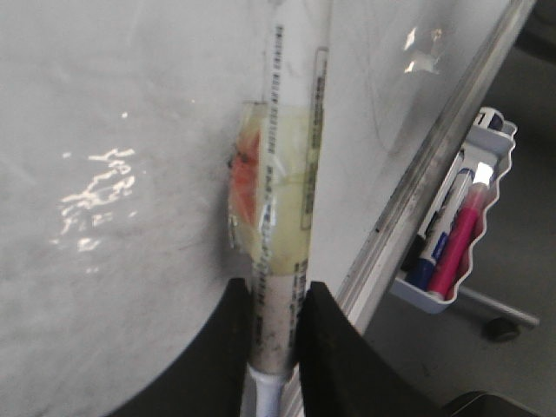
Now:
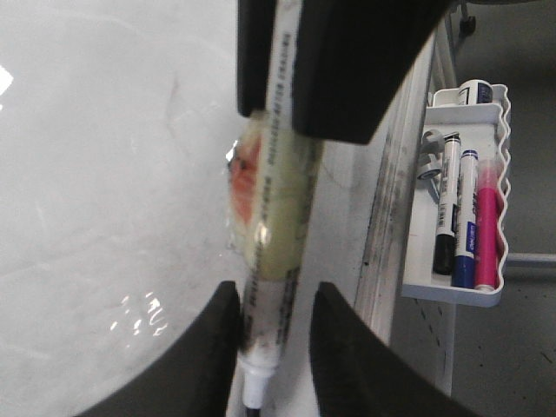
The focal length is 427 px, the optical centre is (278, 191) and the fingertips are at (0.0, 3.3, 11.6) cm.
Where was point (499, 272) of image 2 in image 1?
[456, 287]
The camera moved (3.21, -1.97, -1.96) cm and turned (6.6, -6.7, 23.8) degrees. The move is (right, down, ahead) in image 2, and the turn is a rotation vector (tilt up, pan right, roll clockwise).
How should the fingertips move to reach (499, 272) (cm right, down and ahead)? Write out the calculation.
In image 1: (456, 287)
Lens distortion: small
Without the rotation = (456, 287) rotated by (-6.6, 6.7, -23.8) degrees = (559, 247)
Shift in x = 559 - 499 = 60 px
Pixels from centre = 559 - 278 = 281 px
Depth = (focal length · move right - pixels from centre · move ahead) / shift = (427 · 3.21 - 281 · (-1.96)) / 60 = (1370.67 - (-550.76)) / 60 = 1921.43 / 60 = 32.0 cm
Right of the camera ≈ 16.4 cm
Down from the camera ≈ 6.0 cm
Offset = (right, down, depth) - fingertips = (16.4, 6.0, 32.0) - (0.0, 3.3, 11.6) = (16.4, 2.7, 20.4) cm
Between the fingers? no
